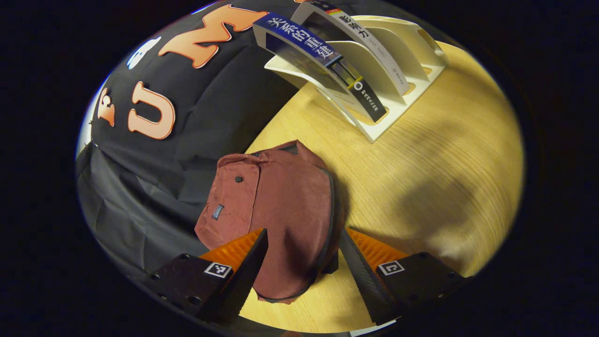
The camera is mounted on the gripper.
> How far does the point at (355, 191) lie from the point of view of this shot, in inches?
7.5 inches
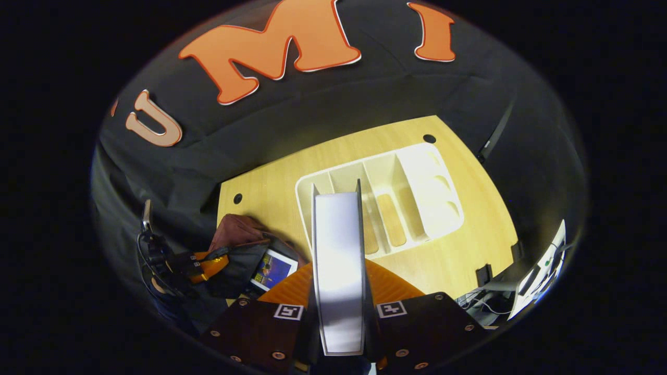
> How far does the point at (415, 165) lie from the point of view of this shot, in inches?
12.9 inches
